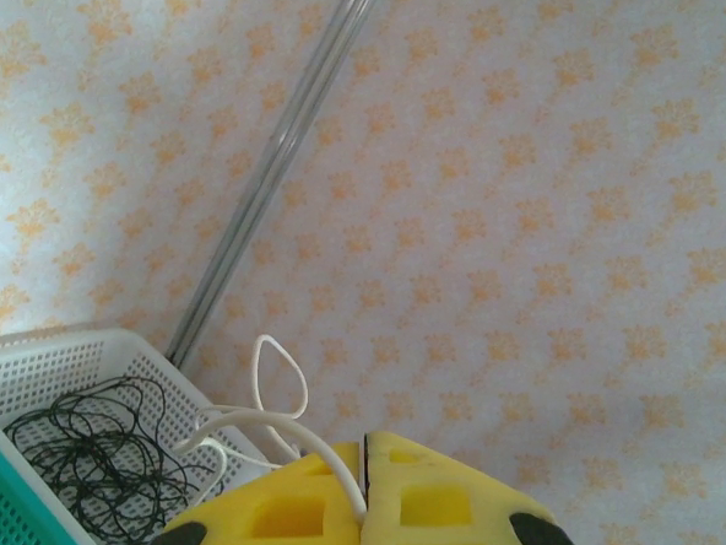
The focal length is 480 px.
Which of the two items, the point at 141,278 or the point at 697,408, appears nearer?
the point at 697,408

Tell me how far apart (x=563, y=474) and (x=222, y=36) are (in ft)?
2.50

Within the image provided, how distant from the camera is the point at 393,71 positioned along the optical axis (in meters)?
0.75

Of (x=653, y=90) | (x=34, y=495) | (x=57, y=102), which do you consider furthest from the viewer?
(x=653, y=90)

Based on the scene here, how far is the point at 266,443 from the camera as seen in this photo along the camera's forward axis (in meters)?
0.88

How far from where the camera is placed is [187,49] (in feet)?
1.95

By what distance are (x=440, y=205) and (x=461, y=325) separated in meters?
0.19

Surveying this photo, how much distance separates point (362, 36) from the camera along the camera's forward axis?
768 millimetres

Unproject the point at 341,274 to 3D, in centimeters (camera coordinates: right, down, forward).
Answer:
(-3.6, 0.3, 81.4)

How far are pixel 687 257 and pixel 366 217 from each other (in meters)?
0.45

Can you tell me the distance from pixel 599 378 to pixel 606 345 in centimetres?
4.8

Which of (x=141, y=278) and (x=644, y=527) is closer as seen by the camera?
(x=644, y=527)

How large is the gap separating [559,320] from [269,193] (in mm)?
516

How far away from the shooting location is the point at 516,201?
689 millimetres

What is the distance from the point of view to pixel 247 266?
35.12 inches

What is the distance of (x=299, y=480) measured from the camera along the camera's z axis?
2.84 inches

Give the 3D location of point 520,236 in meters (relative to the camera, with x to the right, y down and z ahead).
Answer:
(0.226, -0.052, 0.691)

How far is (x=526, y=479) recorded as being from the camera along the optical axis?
27.89 inches

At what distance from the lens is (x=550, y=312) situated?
68.1cm

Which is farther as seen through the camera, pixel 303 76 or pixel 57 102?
pixel 303 76

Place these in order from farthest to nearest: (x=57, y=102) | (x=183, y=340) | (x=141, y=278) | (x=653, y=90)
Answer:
(x=183, y=340), (x=141, y=278), (x=653, y=90), (x=57, y=102)

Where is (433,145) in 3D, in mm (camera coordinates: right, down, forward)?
(107, -192, 734)

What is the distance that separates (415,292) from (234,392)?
419 mm
